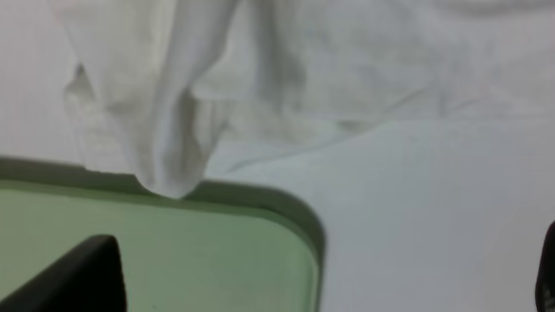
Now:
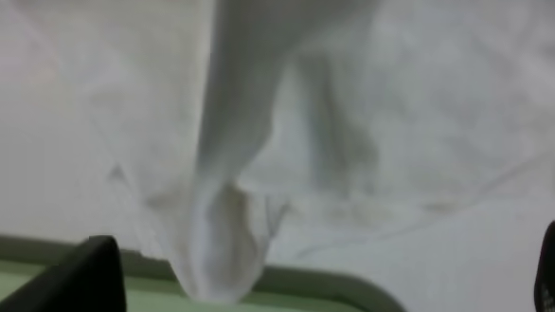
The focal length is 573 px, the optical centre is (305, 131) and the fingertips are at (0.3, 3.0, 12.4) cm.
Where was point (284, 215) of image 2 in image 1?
[223, 131]
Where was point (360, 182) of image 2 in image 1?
[291, 99]
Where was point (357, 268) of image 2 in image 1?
[279, 183]
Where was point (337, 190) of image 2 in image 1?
[274, 102]
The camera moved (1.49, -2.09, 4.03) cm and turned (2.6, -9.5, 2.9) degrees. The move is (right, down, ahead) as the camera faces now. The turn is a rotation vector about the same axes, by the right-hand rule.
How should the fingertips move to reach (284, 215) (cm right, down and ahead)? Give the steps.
Same point in image 1: (223, 131)
Lens distortion: small
Corrected for the turn = (223, 131) rotated by (-2.6, 9.5, -2.9) degrees = (319, 159)
Parallax in y = 159 − 215 = -56 px
Pixels from centre = 159 − 131 = 28 px
Depth = (focal length × move down − pixels from centre × move ahead) ÷ parallax = (573 × (-2.09) − 28 × 4.03) ÷ (-56) = (-1197.57 − 112.84) ÷ (-56) = -1310.41 ÷ (-56) = 23.4 cm
Right of the camera = (x − centre x) × depth ÷ focal length = (284 − 305) × 23.4 ÷ 573 = -0.9 cm
Down from the camera = (y − centre y) × depth ÷ focal length = (215 − 131) × 23.4 ÷ 573 = 3.4 cm
Offset = (right, down, depth) − fingertips = (-0.9, 3.4, 23.4) − (0.3, 3.0, 12.4) = (-1.2, 0.4, 11.0) cm
Between the fingers? no
